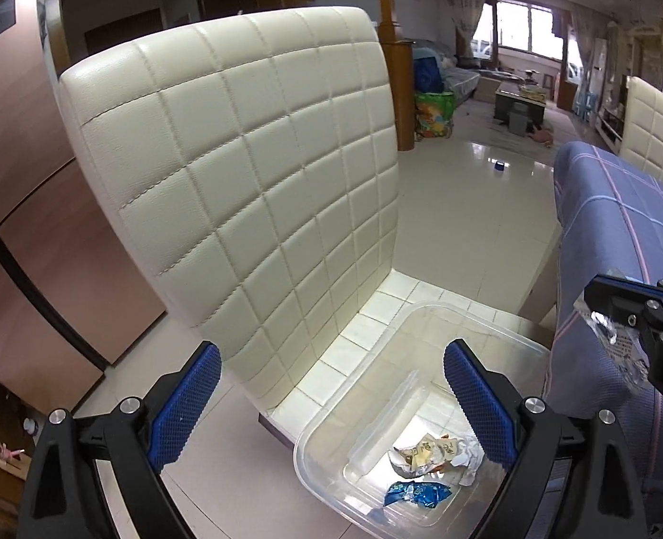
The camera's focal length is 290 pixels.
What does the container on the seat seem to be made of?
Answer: It seems to be made of clear plastic.
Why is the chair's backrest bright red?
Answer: It's actually cream-colored.
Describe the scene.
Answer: A pale padded chair stands on a shiny tiled floor, with a clear container of crumpled wrappers on its seat. A table covered with a patterned cloth is on the right, and black gripper parts with blue pads reach in from the bottom. Behind them is a cluttered room with a bright window.
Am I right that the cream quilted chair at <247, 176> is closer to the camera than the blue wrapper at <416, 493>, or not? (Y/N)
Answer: Y
